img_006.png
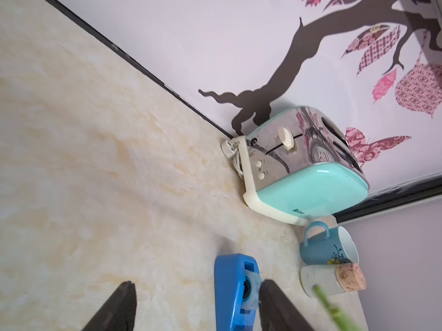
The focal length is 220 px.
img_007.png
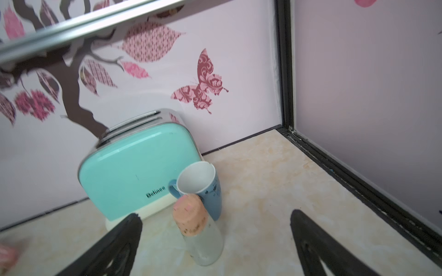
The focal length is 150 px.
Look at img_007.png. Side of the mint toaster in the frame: left.
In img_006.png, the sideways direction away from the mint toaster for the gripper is left.
